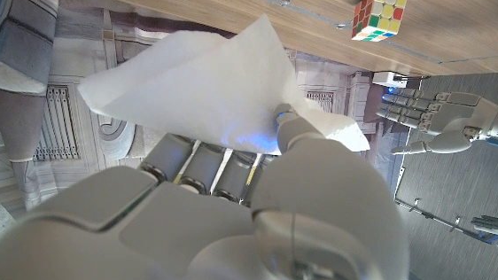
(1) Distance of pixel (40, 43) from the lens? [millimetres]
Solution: about 510 millimetres
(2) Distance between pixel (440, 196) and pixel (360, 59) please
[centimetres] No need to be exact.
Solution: about 184 centimetres
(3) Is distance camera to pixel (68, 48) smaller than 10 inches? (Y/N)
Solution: N
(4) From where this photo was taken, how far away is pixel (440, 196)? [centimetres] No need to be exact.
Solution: about 177 centimetres
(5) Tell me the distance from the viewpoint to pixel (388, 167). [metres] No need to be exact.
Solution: about 1.00 metres
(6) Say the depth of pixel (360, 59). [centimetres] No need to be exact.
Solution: about 79 centimetres
